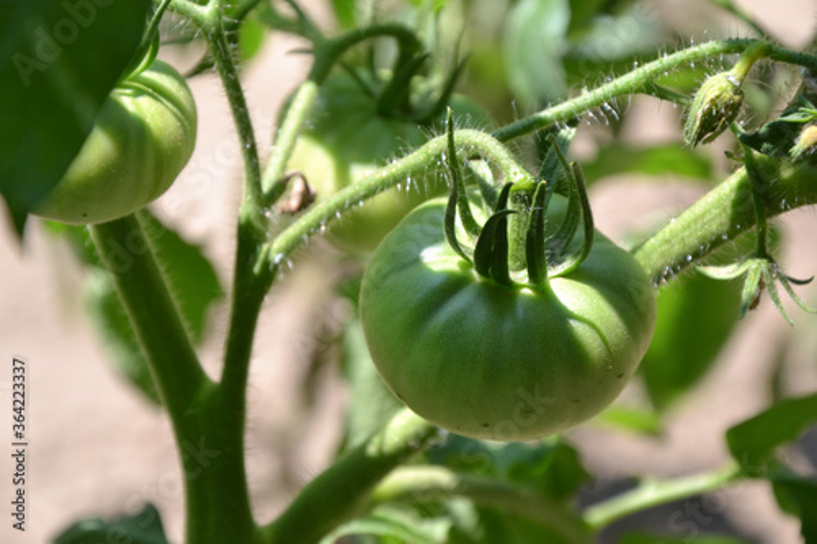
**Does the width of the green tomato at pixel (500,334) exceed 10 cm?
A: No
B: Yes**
A

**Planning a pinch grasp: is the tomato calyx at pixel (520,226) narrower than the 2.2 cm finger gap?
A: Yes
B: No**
B

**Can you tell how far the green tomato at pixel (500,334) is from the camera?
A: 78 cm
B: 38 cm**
B

